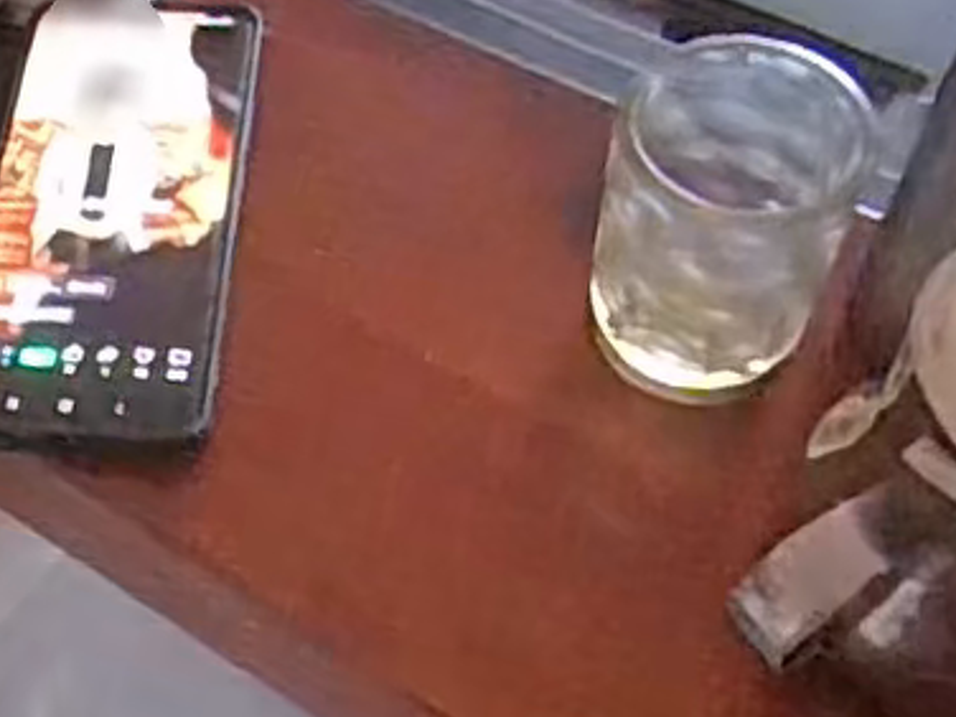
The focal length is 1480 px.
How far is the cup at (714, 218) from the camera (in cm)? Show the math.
Endpoints: (719, 34), (719, 403)
Real size ≈ 9.7 cm
Apparent size = 403 - 34 = 369 px
Depth = focal length · real size / apparent size = 1480 · 9.7 / 369 = 38.9 cm
